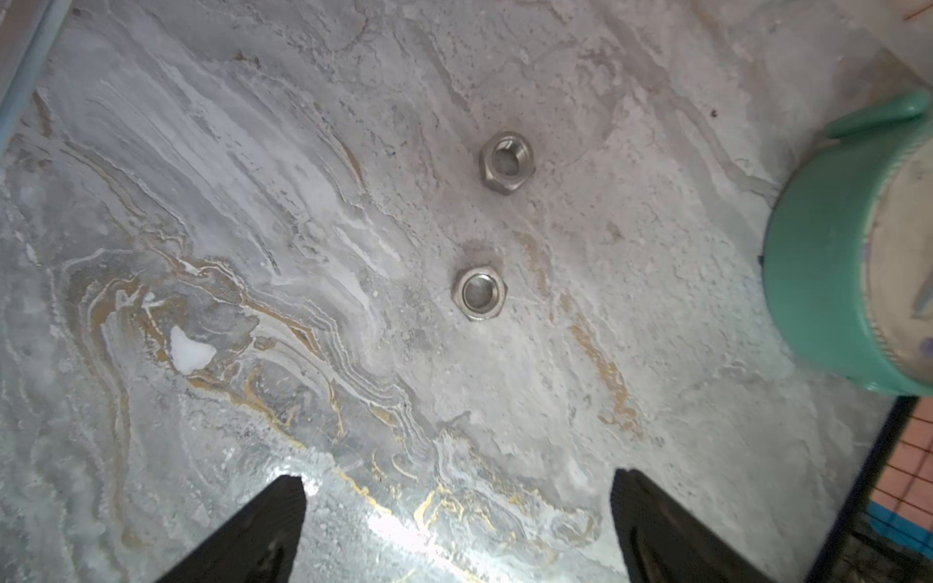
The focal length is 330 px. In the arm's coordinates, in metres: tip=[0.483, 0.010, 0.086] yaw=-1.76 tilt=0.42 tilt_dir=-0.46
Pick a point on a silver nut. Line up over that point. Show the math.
Silver nut: at (507, 156)
Going straight down, the gripper lands at: (441, 396)
Offset right in the image ≈ 0.033 m
Offset up in the image ≈ 0.111 m
Image right, in the arm's axes = (cos(yaw), sin(yaw)) = (cos(-1.76), sin(-1.76)) = (-0.188, -0.982)
Image up, in the arm's axes = (-sin(yaw), cos(yaw)) = (0.982, -0.188)
Move = offset right × image right + offset up × image up = 0.033 × (-0.188, -0.982) + 0.111 × (0.982, -0.188) = (0.103, -0.053) m
Goal = tip + move = (0.483, 0.010) + (0.103, -0.053) = (0.586, -0.043) m
Distance to move = √(0.103² + (-0.053)²) = 0.116 m
Lined up to begin with (within 0.02 m)? 0.116 ≥ 0.02, so no
